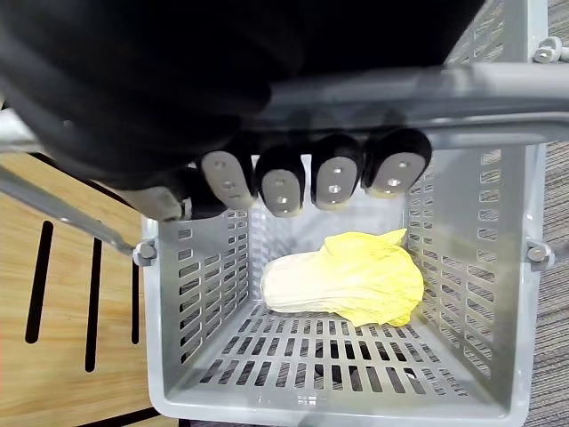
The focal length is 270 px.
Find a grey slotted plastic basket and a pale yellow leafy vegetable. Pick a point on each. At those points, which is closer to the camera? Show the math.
Grey slotted plastic basket: pixel (204, 293), depth ≈ 26.5 cm
Pale yellow leafy vegetable: pixel (346, 280), depth ≈ 31.9 cm
Depths: 26.5 < 31.9
Closer: grey slotted plastic basket
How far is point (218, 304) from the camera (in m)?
0.29
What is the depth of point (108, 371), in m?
0.41
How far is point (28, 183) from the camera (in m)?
0.13
